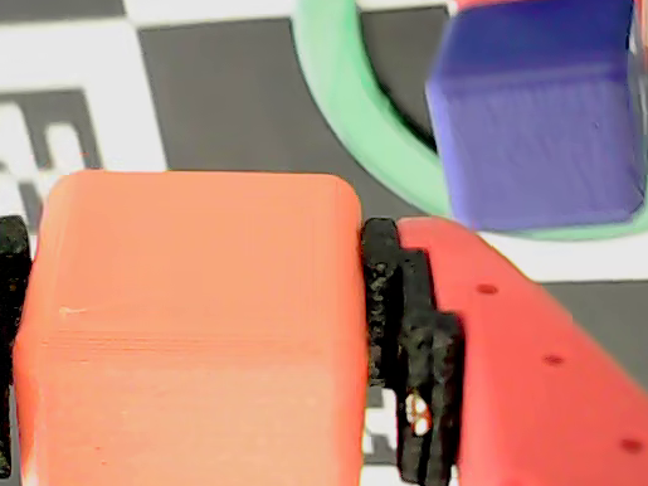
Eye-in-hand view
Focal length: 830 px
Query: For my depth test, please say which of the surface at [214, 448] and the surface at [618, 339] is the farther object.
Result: Probably the surface at [618, 339].
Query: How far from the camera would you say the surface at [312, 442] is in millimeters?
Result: Roughly 110 mm from the viewpoint.
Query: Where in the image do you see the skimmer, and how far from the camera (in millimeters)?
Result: I don't see the skimmer anywhere in the frame.
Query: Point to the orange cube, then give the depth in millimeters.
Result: [194, 350], 105 mm
